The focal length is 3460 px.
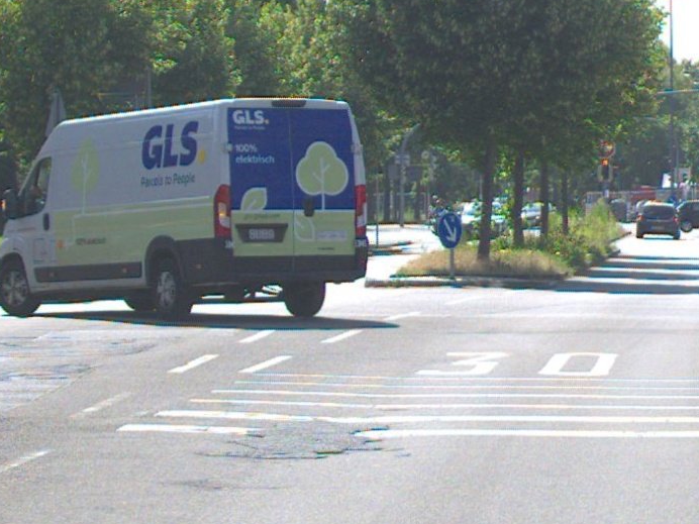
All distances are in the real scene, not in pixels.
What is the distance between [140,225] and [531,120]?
65.7 feet

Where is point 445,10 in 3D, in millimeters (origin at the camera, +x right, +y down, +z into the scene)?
(1715, -4447, 61534)

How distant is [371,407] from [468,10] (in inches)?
1461

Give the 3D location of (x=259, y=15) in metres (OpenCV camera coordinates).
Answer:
(-1.94, -5.24, 74.39)

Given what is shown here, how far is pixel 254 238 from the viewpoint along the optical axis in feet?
130

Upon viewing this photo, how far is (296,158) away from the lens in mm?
39922

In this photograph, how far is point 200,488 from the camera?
17649mm

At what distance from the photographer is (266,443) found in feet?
67.5

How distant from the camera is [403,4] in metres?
61.8

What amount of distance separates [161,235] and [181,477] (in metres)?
23.5

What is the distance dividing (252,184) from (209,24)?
2339 cm

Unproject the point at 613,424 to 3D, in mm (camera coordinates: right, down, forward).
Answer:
(1712, 1051, 22427)

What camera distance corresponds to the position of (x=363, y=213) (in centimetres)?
4034

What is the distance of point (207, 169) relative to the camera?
1603 inches

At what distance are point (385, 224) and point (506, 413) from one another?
55.3ft

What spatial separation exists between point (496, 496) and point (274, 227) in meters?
22.7

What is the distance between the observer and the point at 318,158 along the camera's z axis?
4002cm

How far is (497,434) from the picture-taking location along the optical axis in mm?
21499
